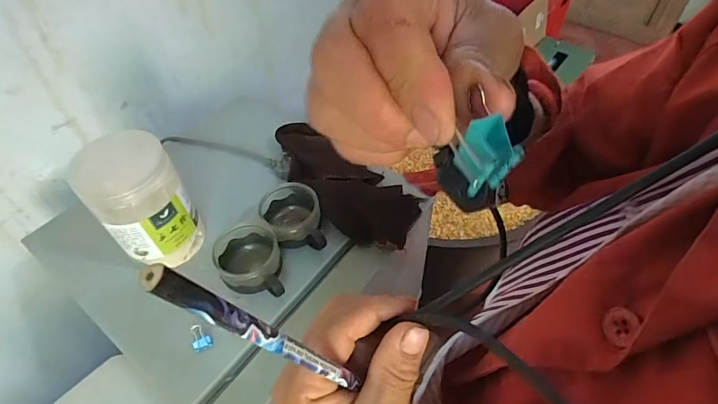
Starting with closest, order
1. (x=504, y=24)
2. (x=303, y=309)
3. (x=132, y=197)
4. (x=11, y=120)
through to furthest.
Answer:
(x=504, y=24) → (x=132, y=197) → (x=303, y=309) → (x=11, y=120)

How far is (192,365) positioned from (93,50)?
50.1cm

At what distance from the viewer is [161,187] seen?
1.545ft

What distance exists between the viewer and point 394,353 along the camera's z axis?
198 mm

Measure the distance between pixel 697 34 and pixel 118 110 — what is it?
776mm

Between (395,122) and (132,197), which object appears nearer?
(395,122)

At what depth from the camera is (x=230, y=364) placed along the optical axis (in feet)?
1.55

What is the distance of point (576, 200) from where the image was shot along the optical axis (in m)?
0.27

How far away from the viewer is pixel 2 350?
2.481ft

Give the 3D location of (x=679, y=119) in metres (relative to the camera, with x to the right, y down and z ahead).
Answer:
(0.158, -0.041, 0.211)

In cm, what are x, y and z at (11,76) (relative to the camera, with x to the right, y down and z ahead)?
(-46.8, -16.9, 57.6)

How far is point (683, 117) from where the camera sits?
0.21 meters

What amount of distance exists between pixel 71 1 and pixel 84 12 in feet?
0.07

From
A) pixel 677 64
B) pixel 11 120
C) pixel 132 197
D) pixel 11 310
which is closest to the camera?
pixel 677 64

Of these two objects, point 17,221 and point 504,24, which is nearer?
point 504,24

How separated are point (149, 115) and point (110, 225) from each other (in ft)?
1.22

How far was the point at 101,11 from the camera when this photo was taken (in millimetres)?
634

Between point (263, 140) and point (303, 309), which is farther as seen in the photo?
point (263, 140)

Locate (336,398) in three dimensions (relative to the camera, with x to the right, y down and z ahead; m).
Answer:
(-0.011, 0.094, 0.206)

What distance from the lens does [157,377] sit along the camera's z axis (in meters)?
0.45

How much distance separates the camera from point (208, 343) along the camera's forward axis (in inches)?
18.75

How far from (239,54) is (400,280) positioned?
592 mm

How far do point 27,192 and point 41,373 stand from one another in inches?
16.08
